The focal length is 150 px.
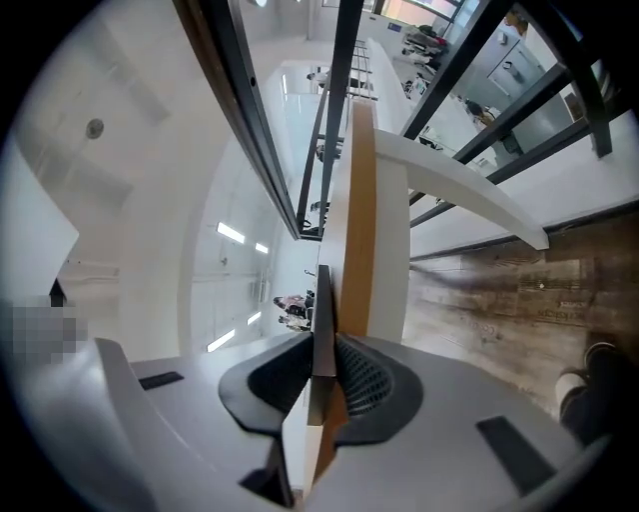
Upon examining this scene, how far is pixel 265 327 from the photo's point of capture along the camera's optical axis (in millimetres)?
5973

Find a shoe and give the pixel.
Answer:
(567, 384)

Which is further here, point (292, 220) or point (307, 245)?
point (307, 245)

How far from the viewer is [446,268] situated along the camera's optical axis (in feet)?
2.37

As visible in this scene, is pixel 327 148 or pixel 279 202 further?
pixel 279 202

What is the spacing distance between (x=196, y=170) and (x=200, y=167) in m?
0.06

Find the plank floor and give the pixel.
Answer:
(499, 290)

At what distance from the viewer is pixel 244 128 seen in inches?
10.50

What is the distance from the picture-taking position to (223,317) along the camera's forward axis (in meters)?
3.74

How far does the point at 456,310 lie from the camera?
0.59m

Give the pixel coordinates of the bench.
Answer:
(359, 200)

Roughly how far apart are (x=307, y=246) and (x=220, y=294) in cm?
387.9

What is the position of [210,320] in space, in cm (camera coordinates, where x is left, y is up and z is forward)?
(291.9, -161.7, 320.5)

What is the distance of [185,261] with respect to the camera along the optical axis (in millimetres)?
1308

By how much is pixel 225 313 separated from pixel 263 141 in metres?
4.84

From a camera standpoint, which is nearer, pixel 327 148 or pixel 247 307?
pixel 327 148

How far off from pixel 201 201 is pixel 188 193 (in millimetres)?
189

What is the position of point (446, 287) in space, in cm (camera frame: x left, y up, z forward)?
(-68.1, -16.4, 69.4)

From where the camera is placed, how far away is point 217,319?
3.47 meters

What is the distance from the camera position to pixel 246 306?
5046 mm
